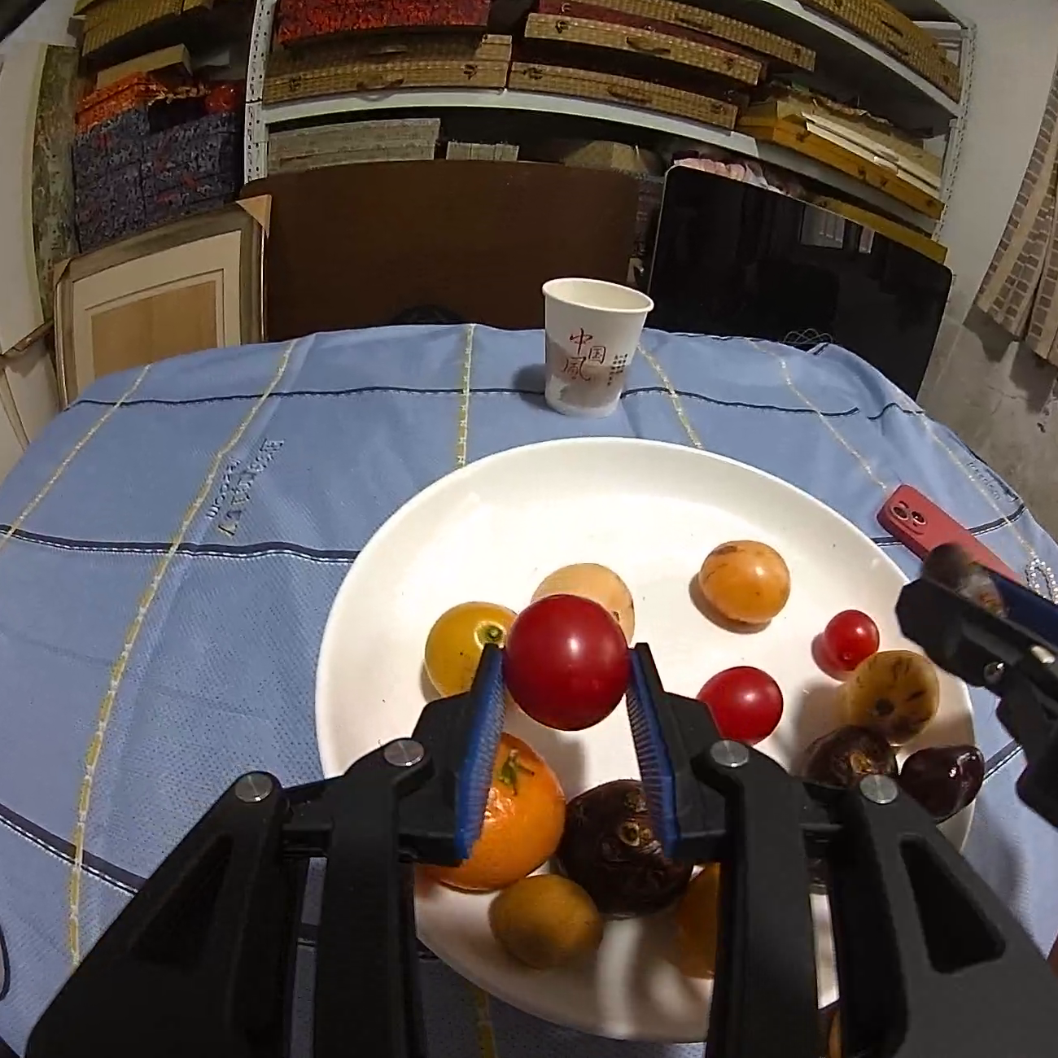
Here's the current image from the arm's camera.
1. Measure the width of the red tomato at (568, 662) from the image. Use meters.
0.029 m
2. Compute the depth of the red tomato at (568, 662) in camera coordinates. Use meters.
0.108 m
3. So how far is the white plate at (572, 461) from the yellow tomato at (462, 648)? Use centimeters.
12.4 cm
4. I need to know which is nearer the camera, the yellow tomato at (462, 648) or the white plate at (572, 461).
The yellow tomato
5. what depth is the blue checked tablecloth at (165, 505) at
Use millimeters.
222 mm
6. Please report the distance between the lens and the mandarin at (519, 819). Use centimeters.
10.8 cm
